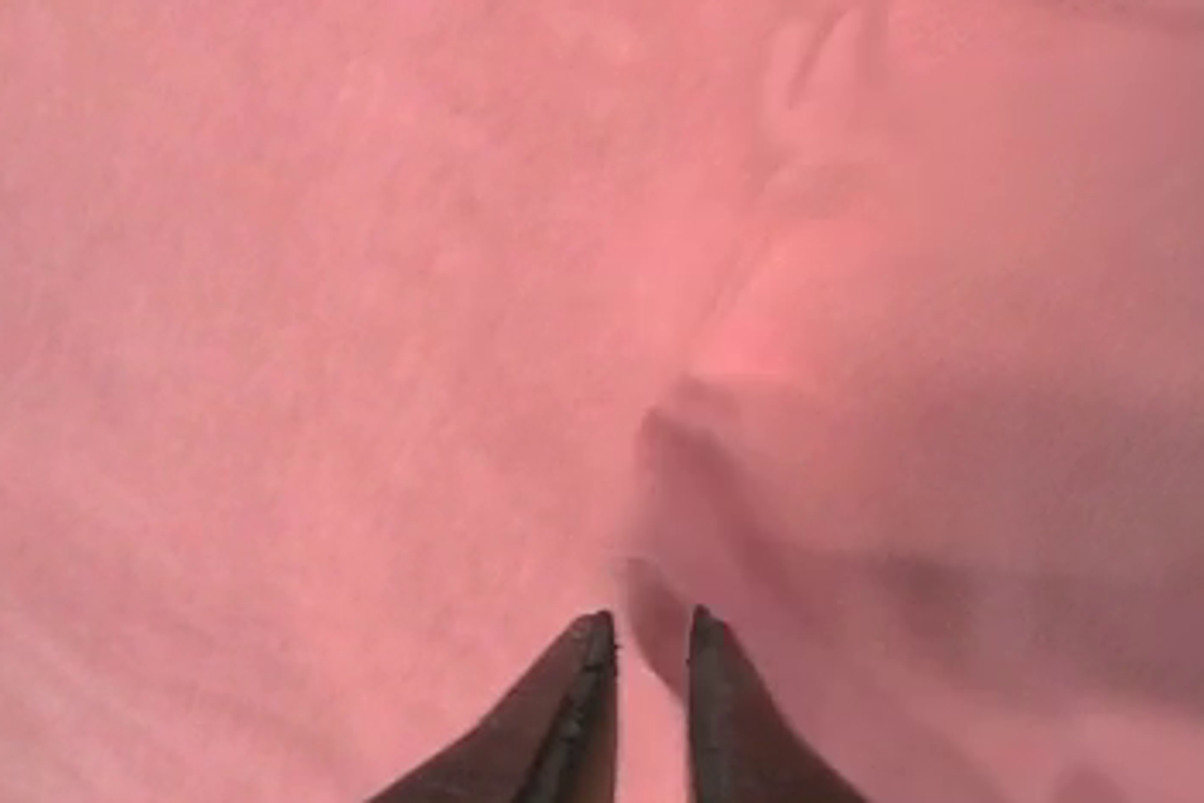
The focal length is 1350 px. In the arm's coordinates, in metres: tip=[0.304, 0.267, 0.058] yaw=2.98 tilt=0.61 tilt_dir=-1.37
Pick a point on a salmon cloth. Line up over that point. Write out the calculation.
Salmon cloth: at (87, 190)
Where the gripper would land: (735, 526)
Gap right in the image ≈ -0.096 m
Gap up in the image ≈ 0.045 m
Image right, in the arm's axes = (cos(yaw), sin(yaw)) = (cos(2.98), sin(2.98)) = (-0.987, 0.161)
Image up, in the arm's axes = (-sin(yaw), cos(yaw)) = (-0.161, -0.987)
Move = gap right * image right + gap up * image up = -0.096 * (-0.987, 0.161) + 0.045 * (-0.161, -0.987) = (0.088, -0.060) m
Target = tip + move = (0.304, 0.267) + (0.088, -0.060) = (0.392, 0.207) m
Distance to move = sqrt(0.088^2 + (-0.060)^2) = 0.107 m
Lined up before the move (within 0.02 m)? 0.107 >= 0.02, so no
